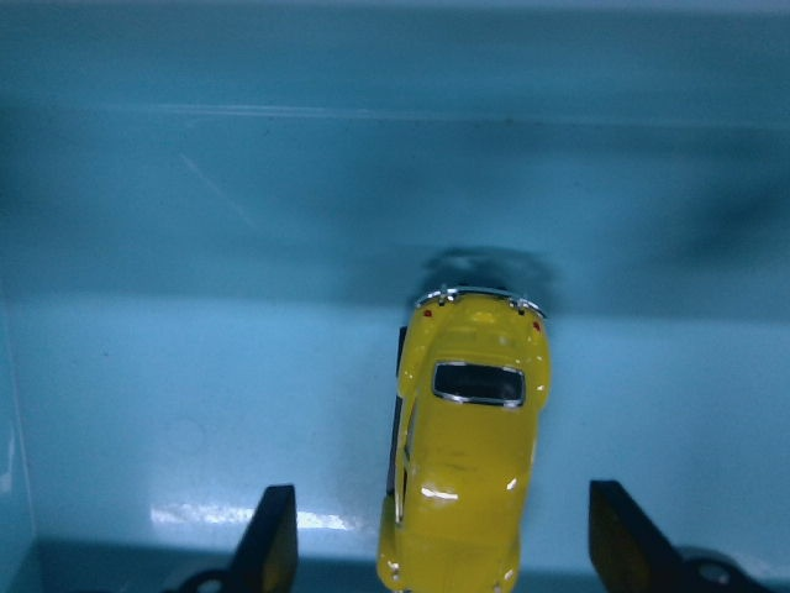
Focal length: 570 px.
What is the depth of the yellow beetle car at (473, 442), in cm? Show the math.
Actual span ≈ 4.3 cm
Endpoints: (393, 434), (533, 449)
Apparent span = sqrt((533 - 393)^2 + (449 - 434)^2) = 141 px
Depth = focal length * actual span / apparent span = 570 * 4.3 / 141 = 17.4 cm
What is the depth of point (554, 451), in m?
0.196
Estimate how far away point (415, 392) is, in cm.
16.8
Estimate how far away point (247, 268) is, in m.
0.189
